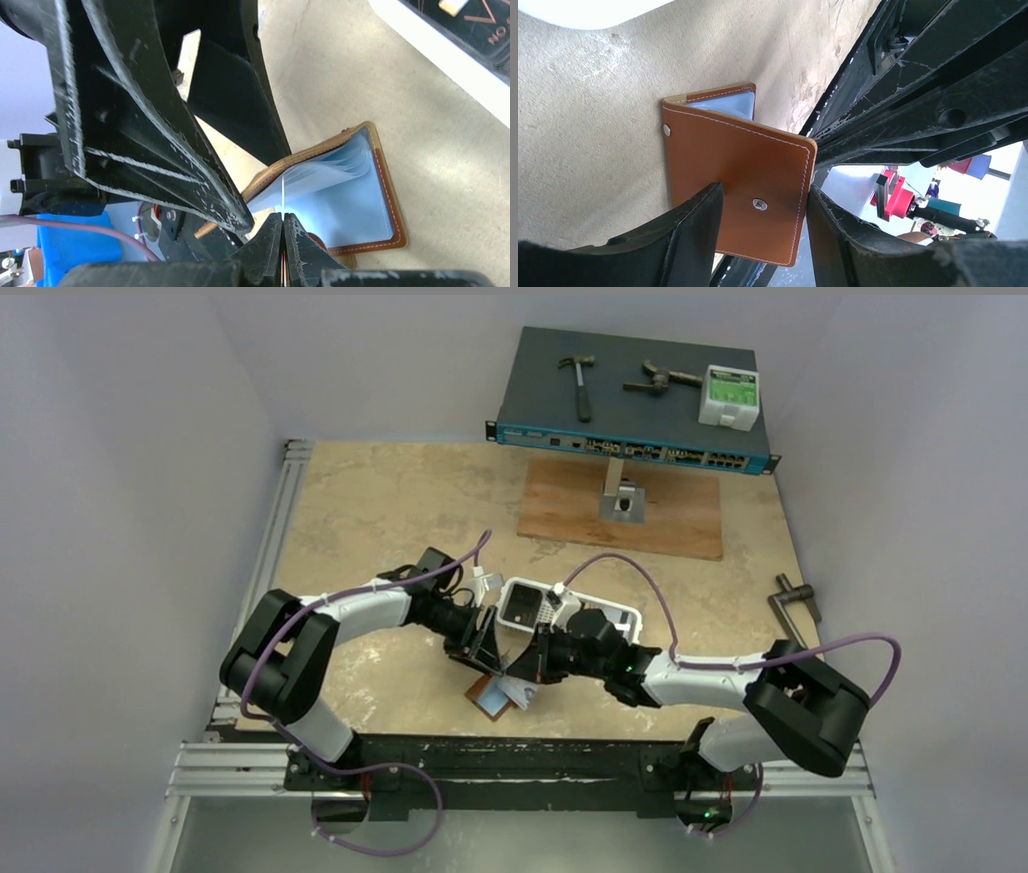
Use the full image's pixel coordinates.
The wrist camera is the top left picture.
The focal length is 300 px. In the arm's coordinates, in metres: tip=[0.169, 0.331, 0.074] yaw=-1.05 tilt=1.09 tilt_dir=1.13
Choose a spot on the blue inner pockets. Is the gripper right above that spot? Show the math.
Blue inner pockets: pixel (335, 200)
Where the gripper would land: (355, 211)
Error right in the picture: about -0.015 m
Error up in the picture: about 0.006 m
Picture right, in the arm's axes = (cos(yaw), sin(yaw)) = (cos(-1.05), sin(-1.05)) = (0.498, -0.867)
Picture up, in the arm's axes = (-sin(yaw), cos(yaw)) = (0.867, 0.498)
Move = error right * picture right + error up * picture up = -0.015 * (0.498, -0.867) + 0.006 * (0.867, 0.498) = (-0.002, 0.016) m
Target = tip + move = (0.169, 0.331) + (-0.002, 0.016) = (0.167, 0.347) m
Length of the move = sqrt((-0.002)^2 + 0.016^2) = 0.016 m
Lined up (within 0.02 m)? 0.016 < 0.02, so yes
